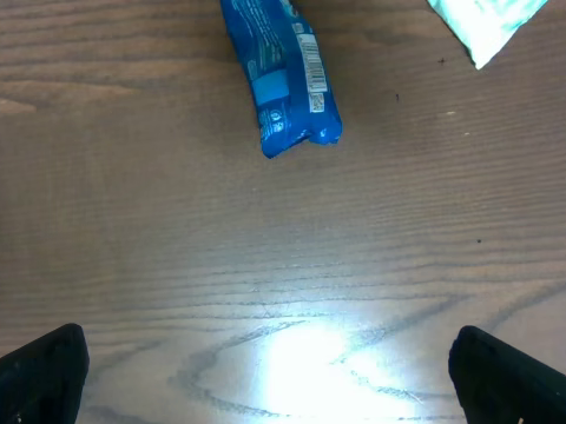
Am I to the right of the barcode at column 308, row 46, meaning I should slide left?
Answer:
no
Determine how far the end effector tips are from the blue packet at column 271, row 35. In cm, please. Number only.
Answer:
19.7
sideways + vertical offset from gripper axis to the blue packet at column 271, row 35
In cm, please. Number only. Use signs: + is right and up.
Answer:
(0.4, 6.7)
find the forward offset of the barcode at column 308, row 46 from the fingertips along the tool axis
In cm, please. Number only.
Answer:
18.3
